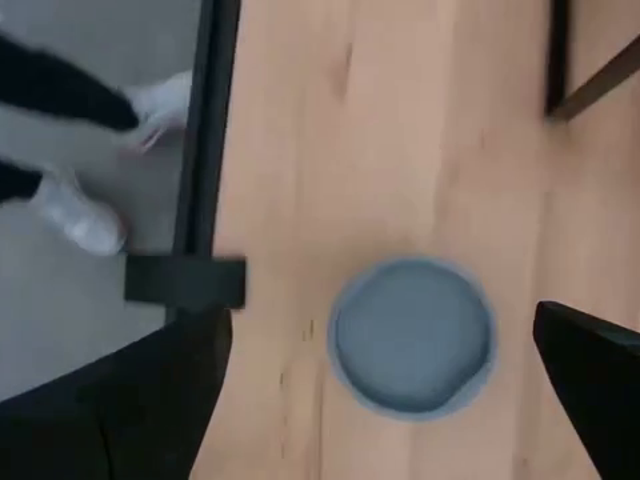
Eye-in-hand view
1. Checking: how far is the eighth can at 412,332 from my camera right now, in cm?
16.8 cm from the camera.
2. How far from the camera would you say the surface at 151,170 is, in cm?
Around 109.2 cm.
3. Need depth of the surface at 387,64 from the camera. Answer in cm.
Roughly 19.7 cm from the viewpoint.
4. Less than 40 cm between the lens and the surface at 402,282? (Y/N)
Y
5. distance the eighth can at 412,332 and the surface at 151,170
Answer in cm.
Around 104.8 cm, point to point.
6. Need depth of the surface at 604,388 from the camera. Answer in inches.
It's 3.1 in away.
